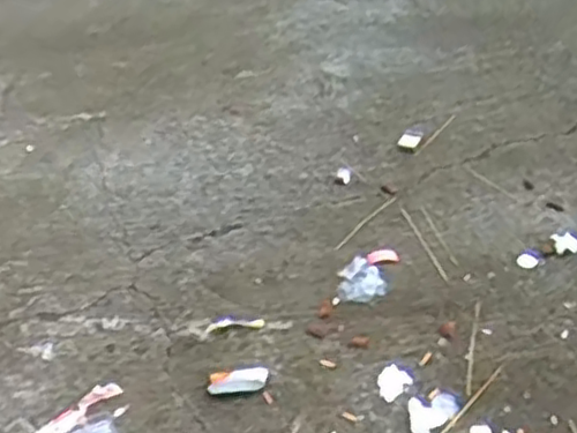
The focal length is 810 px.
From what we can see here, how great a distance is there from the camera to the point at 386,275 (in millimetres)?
2172

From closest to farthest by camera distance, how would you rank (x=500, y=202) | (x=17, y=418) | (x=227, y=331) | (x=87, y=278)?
1. (x=17, y=418)
2. (x=227, y=331)
3. (x=87, y=278)
4. (x=500, y=202)

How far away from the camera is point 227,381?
189.0 cm

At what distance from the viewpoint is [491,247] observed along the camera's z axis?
230.0 centimetres

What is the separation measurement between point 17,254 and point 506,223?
1.436m

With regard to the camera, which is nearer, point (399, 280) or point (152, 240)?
point (399, 280)

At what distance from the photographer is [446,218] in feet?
7.956

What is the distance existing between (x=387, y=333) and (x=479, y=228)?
1.805 feet

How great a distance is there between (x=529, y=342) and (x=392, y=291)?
0.380 meters

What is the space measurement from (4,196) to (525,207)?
65.42 inches

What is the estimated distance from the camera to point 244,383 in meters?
1.870

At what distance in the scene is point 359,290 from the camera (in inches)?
83.21

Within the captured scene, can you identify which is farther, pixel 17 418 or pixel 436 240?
pixel 436 240

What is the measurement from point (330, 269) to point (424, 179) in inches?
22.93

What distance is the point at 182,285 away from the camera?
2.206 meters

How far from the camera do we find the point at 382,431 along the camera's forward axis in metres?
1.751

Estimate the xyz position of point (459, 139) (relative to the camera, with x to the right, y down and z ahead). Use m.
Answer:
(0.617, -0.278, 2.899)

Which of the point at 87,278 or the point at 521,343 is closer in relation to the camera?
the point at 521,343

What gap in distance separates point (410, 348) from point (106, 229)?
1013 millimetres

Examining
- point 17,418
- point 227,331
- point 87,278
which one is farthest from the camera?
point 87,278

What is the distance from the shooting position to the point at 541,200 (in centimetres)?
245.0

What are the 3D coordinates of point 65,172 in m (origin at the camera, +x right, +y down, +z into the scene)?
(-0.753, -0.147, 2.770)

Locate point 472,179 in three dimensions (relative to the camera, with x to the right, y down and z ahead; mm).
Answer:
(607, -122, 2650)
